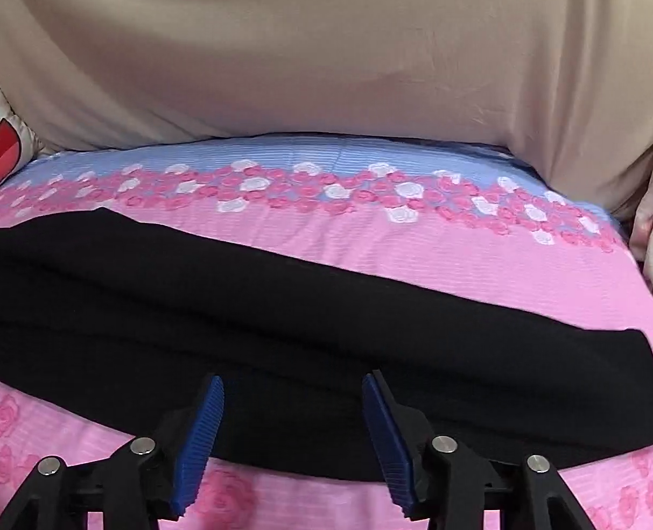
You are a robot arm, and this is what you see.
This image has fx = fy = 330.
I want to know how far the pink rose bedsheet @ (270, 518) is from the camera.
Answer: 5.4 inches
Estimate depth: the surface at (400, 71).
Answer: 14.3 inches
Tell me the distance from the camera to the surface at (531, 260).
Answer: 12.8 inches
